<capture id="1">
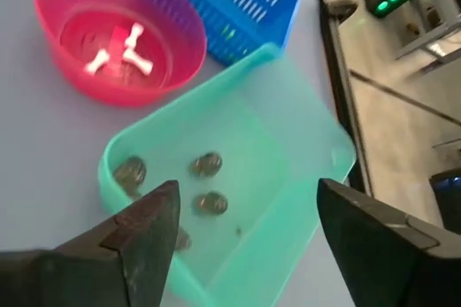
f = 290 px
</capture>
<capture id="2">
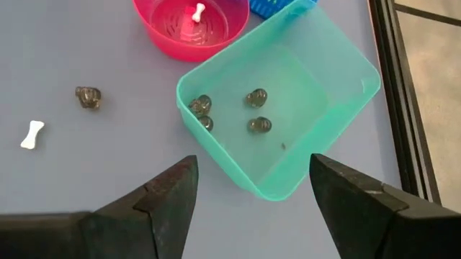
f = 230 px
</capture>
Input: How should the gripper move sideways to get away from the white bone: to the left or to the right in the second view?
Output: Right
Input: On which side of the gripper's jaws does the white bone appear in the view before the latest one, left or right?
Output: Left
